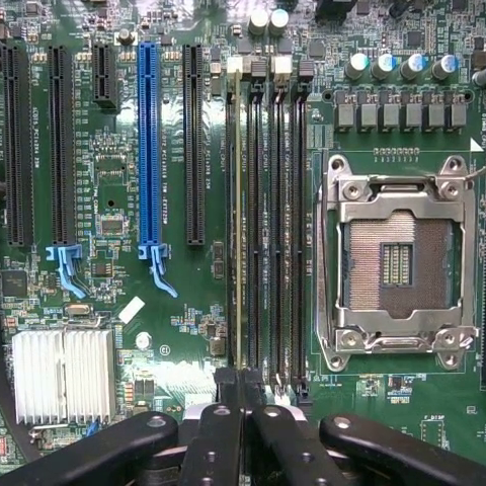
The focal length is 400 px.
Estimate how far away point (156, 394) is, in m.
0.20
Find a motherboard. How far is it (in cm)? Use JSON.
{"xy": [230, 182], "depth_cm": 18.9}
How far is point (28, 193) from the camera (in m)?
0.19
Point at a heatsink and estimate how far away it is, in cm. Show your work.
Position in the image: (64, 369)
Edge pixels: (14, 378), (113, 375)
Span in pixels = √((113 − 14)² + (378 − 375)²) = 99 px
Physical span ≈ 4.5 cm
Distance = focal length × physical span ÷ span in pixels = 400 × 4.5 ÷ 99 = 18.2 cm
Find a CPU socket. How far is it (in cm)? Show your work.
Position in the image: (394, 253)
Edge pixels: (395, 176), (396, 352)
Span in pixels = √((396 − 395)² + (352 − 176)²) = 176 px
Physical span ≈ 8.4 cm
Distance = focal length × physical span ÷ span in pixels = 400 × 8.4 ÷ 176 = 19.1 cm
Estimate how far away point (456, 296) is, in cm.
19.4
